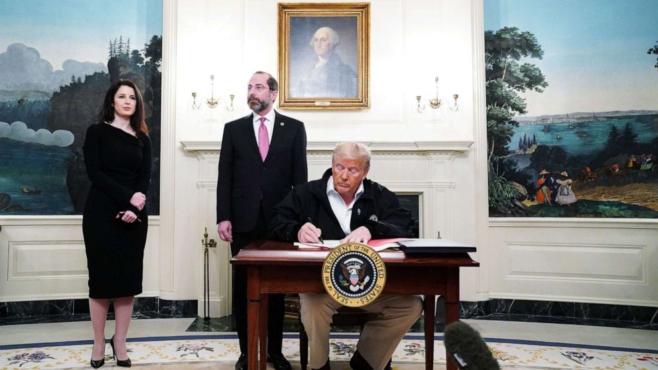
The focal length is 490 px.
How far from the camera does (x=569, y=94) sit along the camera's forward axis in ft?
16.0

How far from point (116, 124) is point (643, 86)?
4.71m

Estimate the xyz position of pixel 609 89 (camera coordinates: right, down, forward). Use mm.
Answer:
(2768, -938, 4793)

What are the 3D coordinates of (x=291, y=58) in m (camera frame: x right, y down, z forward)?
(-0.38, -1.28, 4.91)

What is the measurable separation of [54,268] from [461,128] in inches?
166

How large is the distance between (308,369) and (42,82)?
12.8ft

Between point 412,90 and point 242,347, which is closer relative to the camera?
point 242,347

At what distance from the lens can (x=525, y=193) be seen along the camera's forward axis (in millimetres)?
4930

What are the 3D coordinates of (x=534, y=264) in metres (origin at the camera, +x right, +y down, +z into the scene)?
(2.04, 0.78, 4.82)

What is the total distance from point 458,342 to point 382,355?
233 cm

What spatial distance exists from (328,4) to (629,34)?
2.98m

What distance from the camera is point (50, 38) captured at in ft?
16.0

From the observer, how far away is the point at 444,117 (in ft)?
16.0

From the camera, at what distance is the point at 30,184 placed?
475 cm

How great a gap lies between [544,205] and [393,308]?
3.03m

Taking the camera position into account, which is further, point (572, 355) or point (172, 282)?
point (172, 282)

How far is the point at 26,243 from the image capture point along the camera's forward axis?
15.3 feet

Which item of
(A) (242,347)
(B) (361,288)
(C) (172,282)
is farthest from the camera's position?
(C) (172,282)

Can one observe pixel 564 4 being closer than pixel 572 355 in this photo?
No

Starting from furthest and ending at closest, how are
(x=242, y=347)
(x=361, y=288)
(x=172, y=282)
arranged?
(x=172, y=282) > (x=242, y=347) > (x=361, y=288)

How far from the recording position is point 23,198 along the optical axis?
473cm

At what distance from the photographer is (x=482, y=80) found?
16.0ft

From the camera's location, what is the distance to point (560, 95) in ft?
16.1
